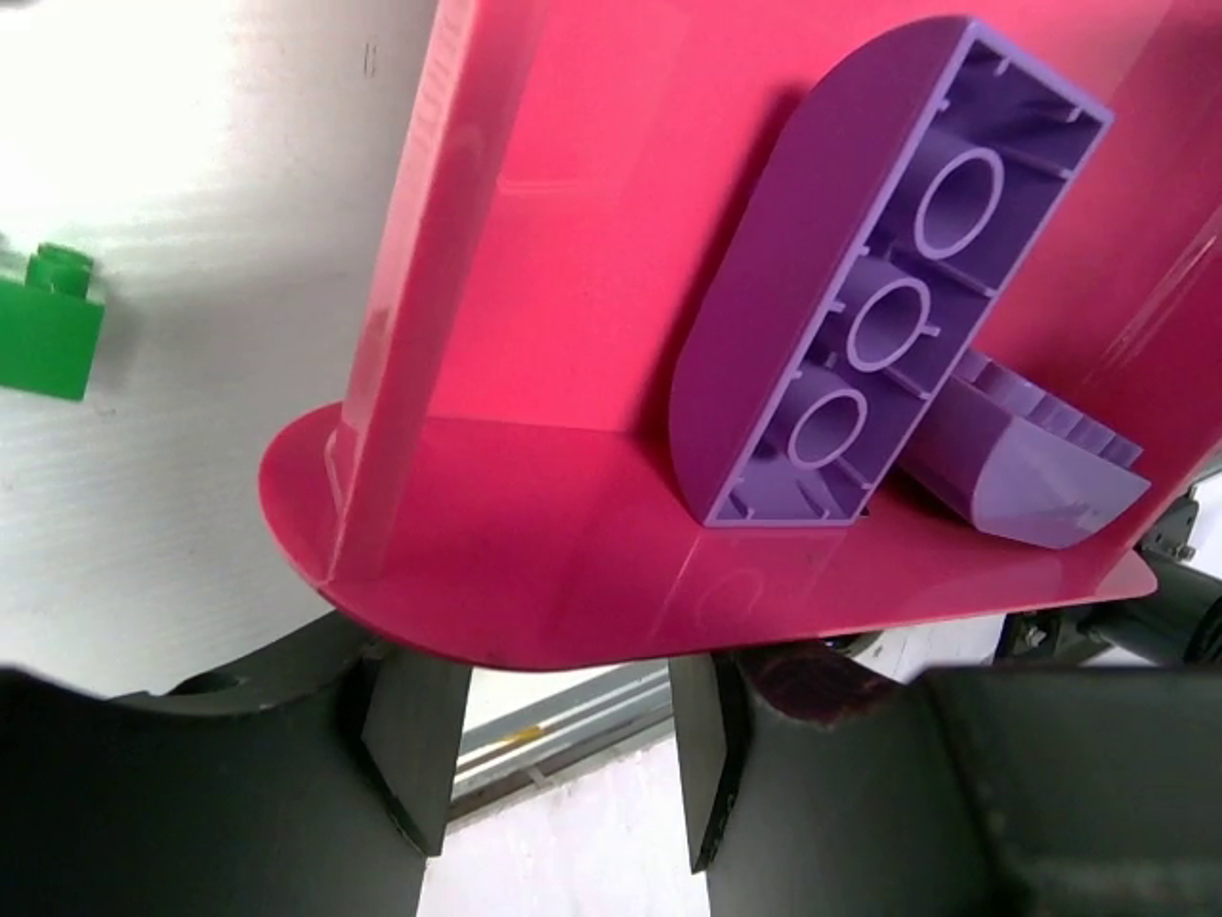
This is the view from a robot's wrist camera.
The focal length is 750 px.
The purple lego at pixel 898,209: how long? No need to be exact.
Around 6 centimeters.
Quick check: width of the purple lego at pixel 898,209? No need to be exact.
Around 4 centimeters.
